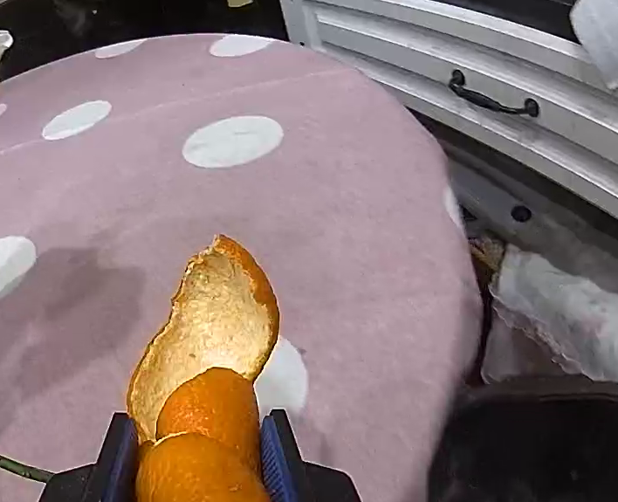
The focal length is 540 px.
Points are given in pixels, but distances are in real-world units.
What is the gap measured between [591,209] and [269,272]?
0.549m

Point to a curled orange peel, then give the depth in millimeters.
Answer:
(218,493), 87 millimeters

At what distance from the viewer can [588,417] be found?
0.365 meters

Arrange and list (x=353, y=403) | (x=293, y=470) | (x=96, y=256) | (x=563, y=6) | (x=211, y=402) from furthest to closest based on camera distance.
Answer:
(x=563, y=6)
(x=96, y=256)
(x=353, y=403)
(x=211, y=402)
(x=293, y=470)

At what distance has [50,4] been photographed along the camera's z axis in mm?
1083

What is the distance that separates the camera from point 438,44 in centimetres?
54.0

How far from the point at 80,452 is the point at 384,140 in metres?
0.247

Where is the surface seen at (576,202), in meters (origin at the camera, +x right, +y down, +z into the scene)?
(0.362, -0.070, 0.655)

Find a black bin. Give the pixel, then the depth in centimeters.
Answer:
(576, 493), 41.4 centimeters

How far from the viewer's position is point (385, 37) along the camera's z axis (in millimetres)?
602

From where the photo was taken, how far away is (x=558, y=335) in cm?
53.4

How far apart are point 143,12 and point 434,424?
4.315 feet

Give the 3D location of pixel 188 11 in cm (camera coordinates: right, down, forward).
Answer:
(-29.1, -63.4, 128.7)

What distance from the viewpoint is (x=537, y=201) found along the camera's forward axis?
68.1 cm

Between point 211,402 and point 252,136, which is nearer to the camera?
point 211,402

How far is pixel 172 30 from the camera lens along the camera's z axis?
4.243 feet

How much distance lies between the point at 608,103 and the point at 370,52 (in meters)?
0.323

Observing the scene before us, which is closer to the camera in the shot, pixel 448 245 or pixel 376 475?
pixel 376 475

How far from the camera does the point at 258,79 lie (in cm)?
43.4
